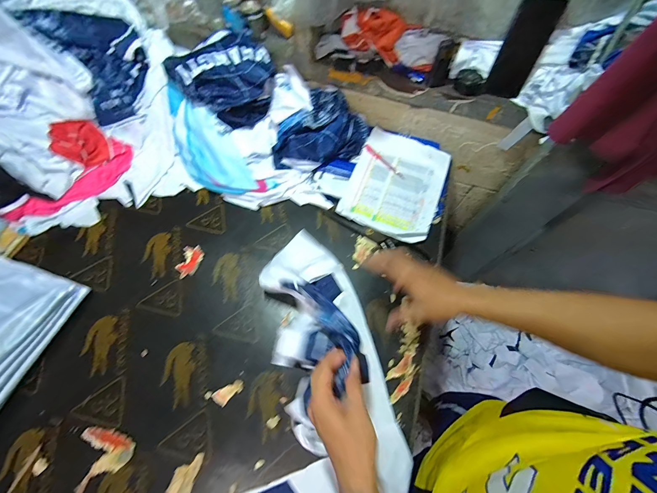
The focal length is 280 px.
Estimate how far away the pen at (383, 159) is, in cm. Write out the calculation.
Edge pixels: (364, 145), (403, 178)
True size parallel to the image plane ~ 12.8 cm
Size in pixels = sqrt((403 - 364)**2 + (178 - 145)**2) = 51 px
Depth = focal length * true size / size in pixels = 280 * 12.8 / 51 = 70.3 cm
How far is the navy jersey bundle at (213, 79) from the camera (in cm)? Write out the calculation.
Edge pixels: (168, 57), (263, 118)
True size parallel to the image plane ~ 26.3 cm
Size in pixels = sqrt((263 - 168)**2 + (118 - 57)**2) = 113 px
Depth = focal length * true size / size in pixels = 280 * 26.3 / 113 = 65.2 cm
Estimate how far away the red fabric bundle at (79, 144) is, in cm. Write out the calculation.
Edge pixels: (49, 146), (110, 146)
True size parallel to the image plane ~ 14.4 cm
Size in pixels = 110 - 49 = 61 px
Depth = focal length * true size / size in pixels = 280 * 14.4 / 61 = 66.1 cm
